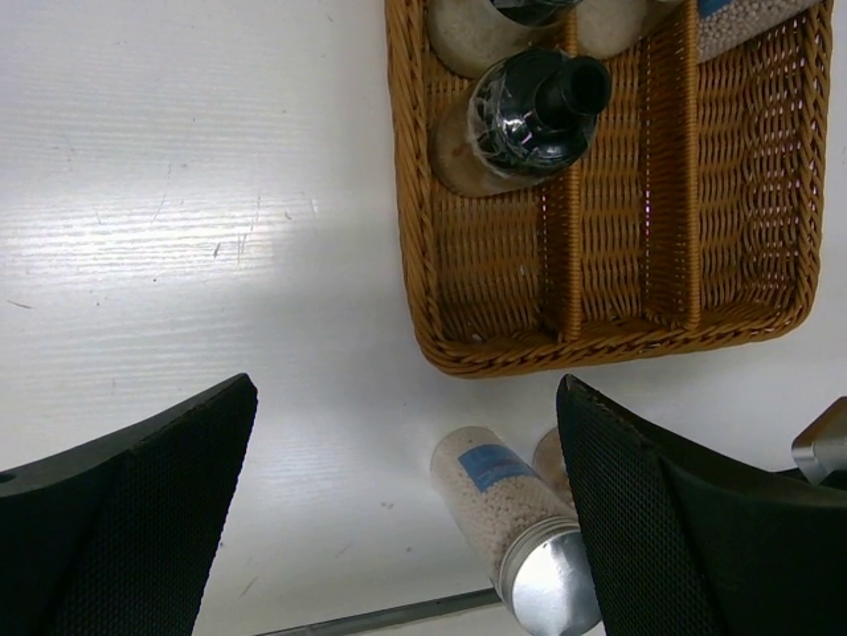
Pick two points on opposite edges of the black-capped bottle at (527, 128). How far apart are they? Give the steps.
True size ≈ 5.9 cm
Edge pixels: (482, 78), (563, 168)
Size in pixels = sqrt((563 - 482)^2 + (168 - 78)^2) = 121 px
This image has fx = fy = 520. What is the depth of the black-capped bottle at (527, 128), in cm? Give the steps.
Distance = focal length * true size / size in pixels = 520 * 5.9 / 121 = 25.4 cm
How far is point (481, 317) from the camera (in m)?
0.366
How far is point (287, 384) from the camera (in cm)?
34.8
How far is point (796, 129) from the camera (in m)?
0.356
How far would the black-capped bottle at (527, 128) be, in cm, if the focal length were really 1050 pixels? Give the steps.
Distance = focal length * true size / size in pixels = 1050 * 5.9 / 121 = 51.2 cm
